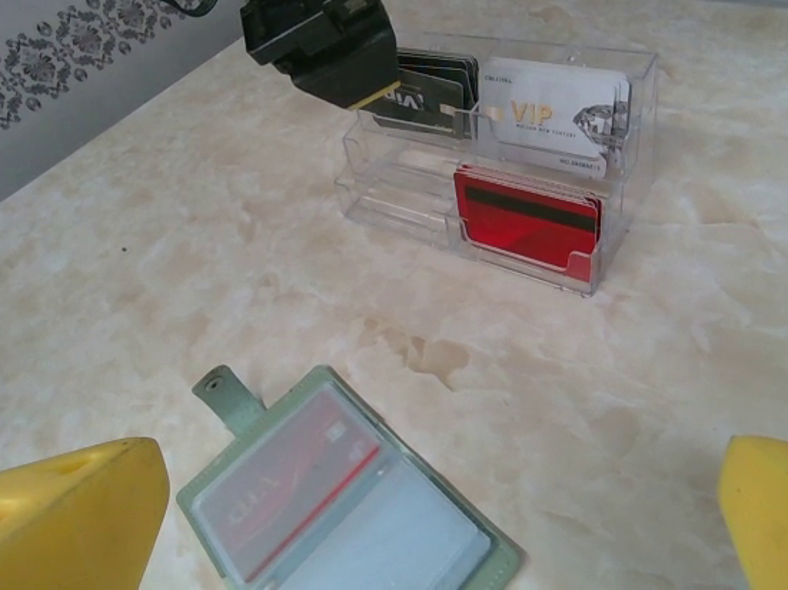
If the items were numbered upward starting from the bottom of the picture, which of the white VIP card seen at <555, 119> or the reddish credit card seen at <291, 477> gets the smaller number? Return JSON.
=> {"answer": "the reddish credit card"}
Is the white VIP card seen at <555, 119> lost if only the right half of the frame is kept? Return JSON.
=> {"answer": "no"}
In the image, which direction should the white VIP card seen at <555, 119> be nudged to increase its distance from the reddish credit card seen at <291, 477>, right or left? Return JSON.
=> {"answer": "right"}
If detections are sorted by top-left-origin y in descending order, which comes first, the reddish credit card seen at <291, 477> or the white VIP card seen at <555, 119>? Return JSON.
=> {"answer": "the reddish credit card"}
